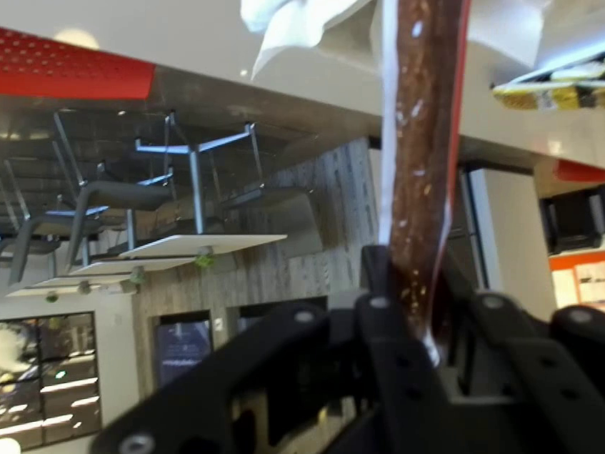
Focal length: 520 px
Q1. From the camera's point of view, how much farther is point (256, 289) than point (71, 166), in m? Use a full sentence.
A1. The distance from the camera to point (256, 289) exceeds that to point (71, 166) by 0.89 m.

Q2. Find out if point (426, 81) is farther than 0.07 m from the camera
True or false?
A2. true

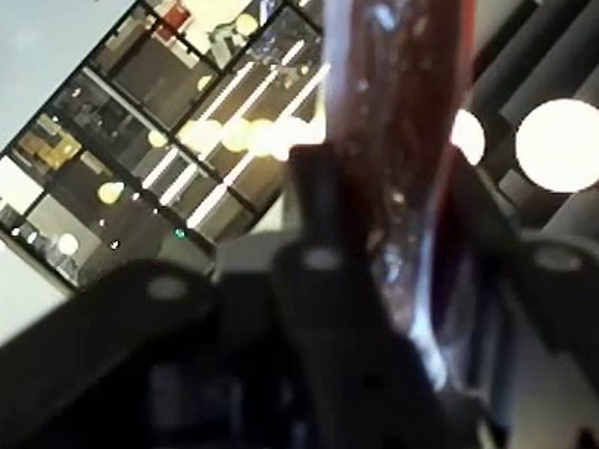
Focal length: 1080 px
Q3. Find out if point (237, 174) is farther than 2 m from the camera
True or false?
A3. true

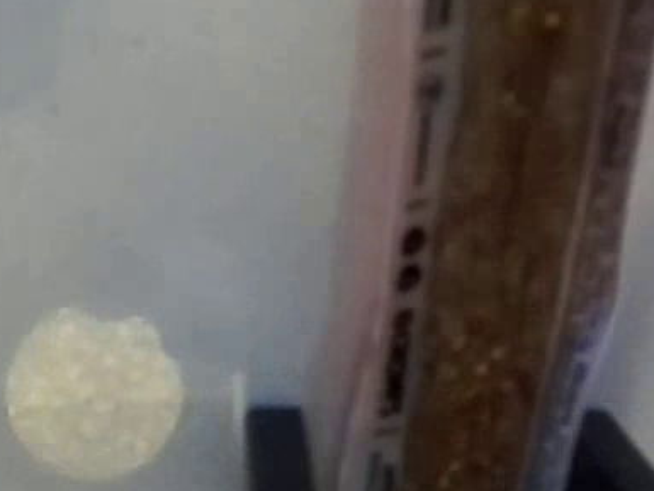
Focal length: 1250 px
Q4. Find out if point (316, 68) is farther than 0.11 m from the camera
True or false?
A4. true

